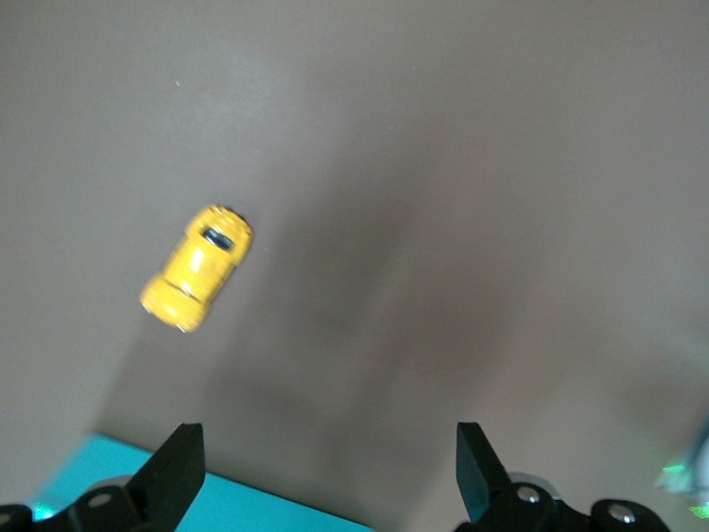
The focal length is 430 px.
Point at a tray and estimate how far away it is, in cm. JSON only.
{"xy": [244, 508], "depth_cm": 38.6}
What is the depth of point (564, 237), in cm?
42.5
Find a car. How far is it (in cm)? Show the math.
Pixel: (197, 267)
Opposite edges: (162, 321), (236, 213)
Span in pixels = sqrt((236 - 162)^2 + (321 - 213)^2) = 131 px
Physical span ≈ 10.5 cm
Distance = focal length * physical span / span in pixels = 430 * 10.5 / 131 = 34.5 cm
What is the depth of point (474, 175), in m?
0.392
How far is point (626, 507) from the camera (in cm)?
9.5
